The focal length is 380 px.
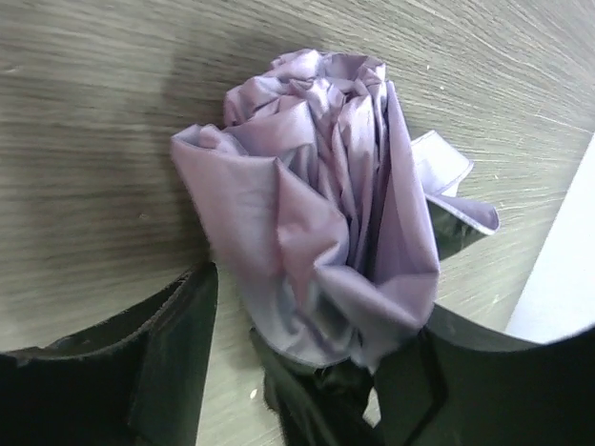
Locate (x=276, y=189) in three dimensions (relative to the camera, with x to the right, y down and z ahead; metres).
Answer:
(-0.006, -0.010, 0.108)

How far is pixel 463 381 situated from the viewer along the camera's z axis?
0.062 meters

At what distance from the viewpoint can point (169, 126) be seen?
0.404ft

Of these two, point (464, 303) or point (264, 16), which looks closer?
point (264, 16)

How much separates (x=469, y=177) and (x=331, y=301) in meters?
0.224

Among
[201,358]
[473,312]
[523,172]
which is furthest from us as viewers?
[473,312]

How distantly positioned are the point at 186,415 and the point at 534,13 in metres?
0.318

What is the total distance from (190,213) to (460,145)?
0.200 metres

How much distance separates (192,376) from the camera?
0.112 m

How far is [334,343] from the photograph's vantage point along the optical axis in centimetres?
11.9

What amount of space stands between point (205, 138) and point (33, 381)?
79mm

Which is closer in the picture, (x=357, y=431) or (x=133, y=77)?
(x=133, y=77)

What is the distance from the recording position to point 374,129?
114 millimetres

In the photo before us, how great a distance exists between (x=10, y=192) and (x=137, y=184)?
0.112ft

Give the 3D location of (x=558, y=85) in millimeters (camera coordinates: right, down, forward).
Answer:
(238, -126, 338)

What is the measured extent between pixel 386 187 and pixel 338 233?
0.024m

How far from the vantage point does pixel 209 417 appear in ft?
0.627

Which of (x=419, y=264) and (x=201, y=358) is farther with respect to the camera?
(x=201, y=358)

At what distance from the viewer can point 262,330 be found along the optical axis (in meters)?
0.125

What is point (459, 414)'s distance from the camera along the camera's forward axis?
65 mm

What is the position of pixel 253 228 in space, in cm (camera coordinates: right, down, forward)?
(-1.3, 0.2, 11.1)

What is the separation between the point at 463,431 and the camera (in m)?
0.066

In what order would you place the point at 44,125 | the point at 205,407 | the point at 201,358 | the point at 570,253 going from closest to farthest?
1. the point at 44,125
2. the point at 201,358
3. the point at 205,407
4. the point at 570,253
